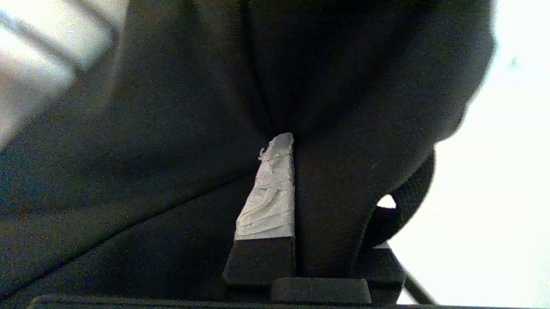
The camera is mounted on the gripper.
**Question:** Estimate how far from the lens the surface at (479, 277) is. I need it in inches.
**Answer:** 18.4 in.

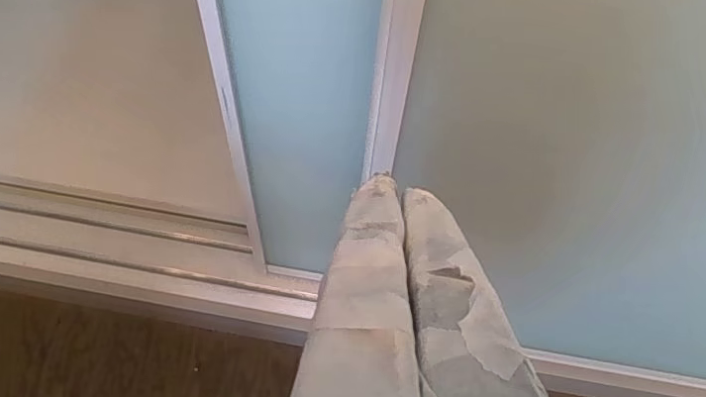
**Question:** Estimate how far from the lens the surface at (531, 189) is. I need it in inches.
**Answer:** 15.3 in.

